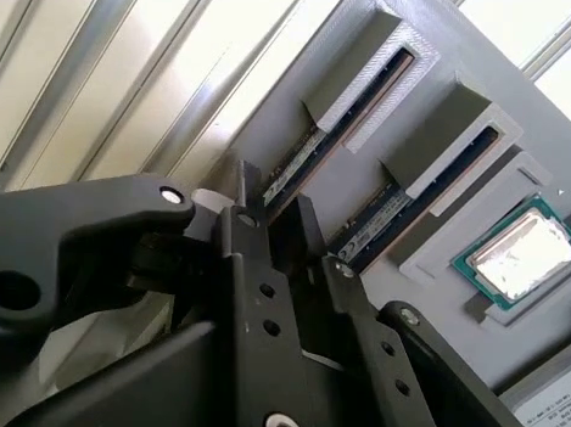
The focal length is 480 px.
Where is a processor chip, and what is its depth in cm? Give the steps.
Location: (530, 246)
Edges: (480, 287), (561, 222)
Apparent size = √((561 - 480)² + (287 - 222)²) = 104 px
Real size ≈ 3.6 cm
Depth = focal length × real size / apparent size = 480 × 3.6 / 104 = 16.6 cm
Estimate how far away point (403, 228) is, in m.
0.149
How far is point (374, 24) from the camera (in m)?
0.136
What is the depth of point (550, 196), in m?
0.174
